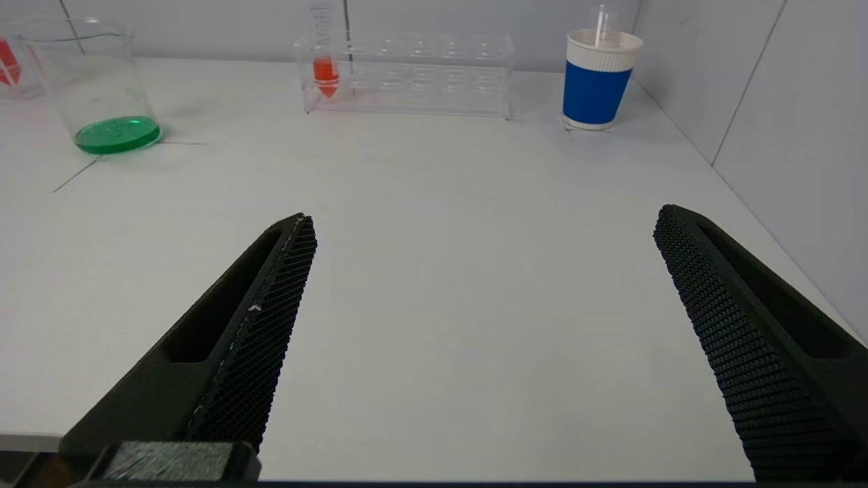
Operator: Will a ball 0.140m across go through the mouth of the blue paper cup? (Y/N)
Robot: N
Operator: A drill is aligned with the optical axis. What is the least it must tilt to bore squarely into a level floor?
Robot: About 51°
